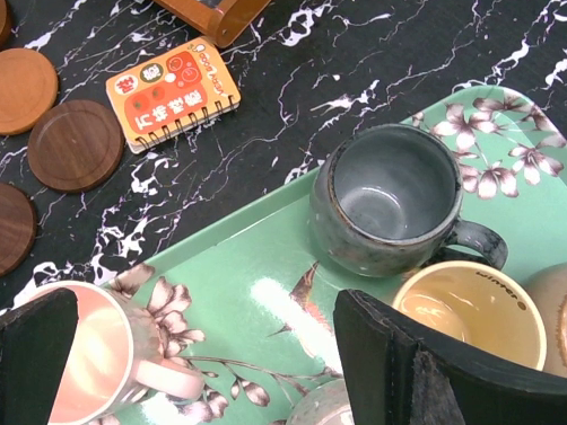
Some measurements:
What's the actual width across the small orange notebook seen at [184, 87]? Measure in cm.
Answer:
about 10.4 centimeters
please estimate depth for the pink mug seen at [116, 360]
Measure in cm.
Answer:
about 34.8 centimeters
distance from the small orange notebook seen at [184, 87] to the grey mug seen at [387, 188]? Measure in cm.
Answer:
about 19.4 centimeters
